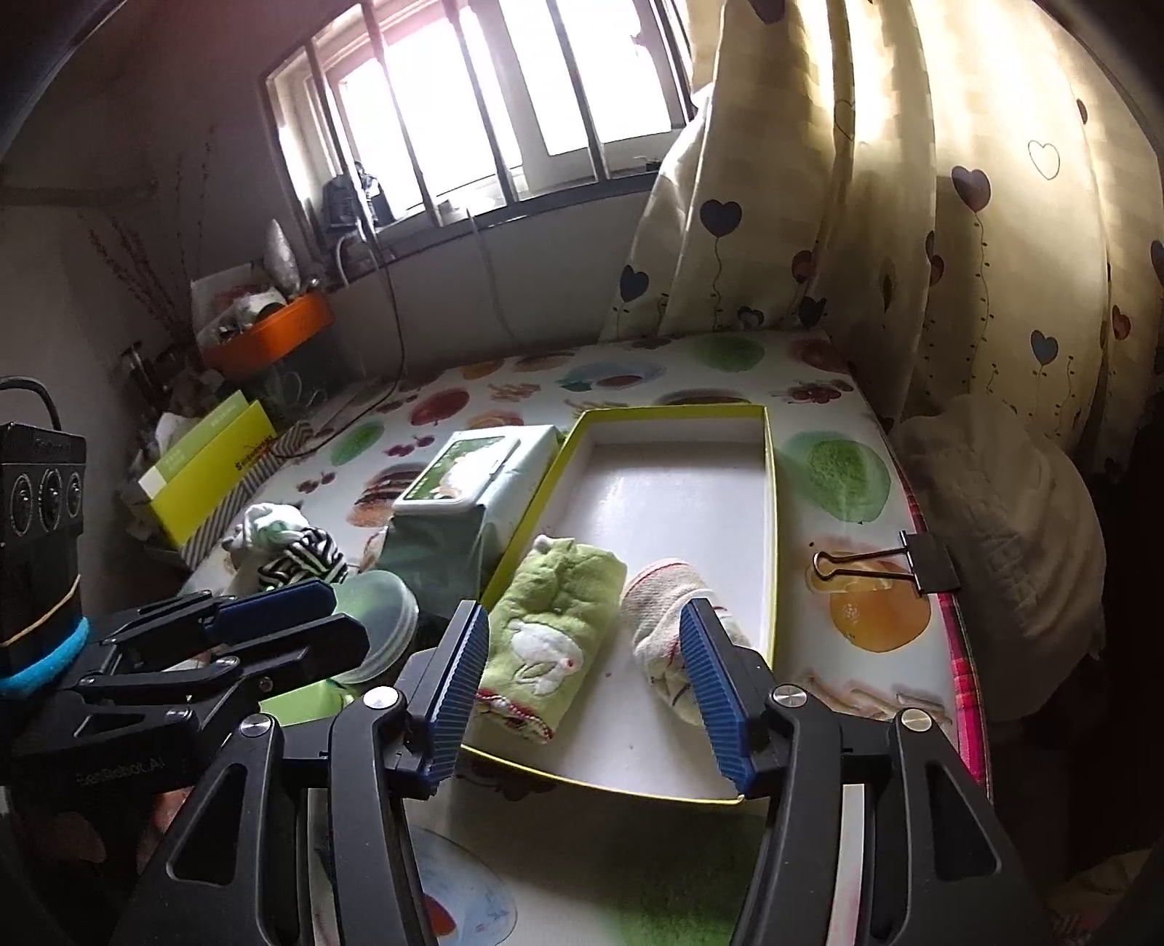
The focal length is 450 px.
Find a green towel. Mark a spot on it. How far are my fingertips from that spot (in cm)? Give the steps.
Where the fingertips would meet: pixel (585, 617), depth ≈ 12.9 cm
Green towel: pixel (551, 622), depth ≈ 22.1 cm
Ahead = object depth − fingertip depth = 22.1 − 12.9 = 9.2 cm
Right of the fingertips ≈ -1.6 cm
Down from the fingertips ≈ 2.8 cm
Total distance = √(ahead² + right² + down²) = √(9.2² + (-1.6)² + 2.8²) = 9.7 cm
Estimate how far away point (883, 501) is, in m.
0.259
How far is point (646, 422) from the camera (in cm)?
36.2
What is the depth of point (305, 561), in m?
0.318
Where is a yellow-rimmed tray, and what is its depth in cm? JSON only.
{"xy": [648, 484], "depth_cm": 33.2}
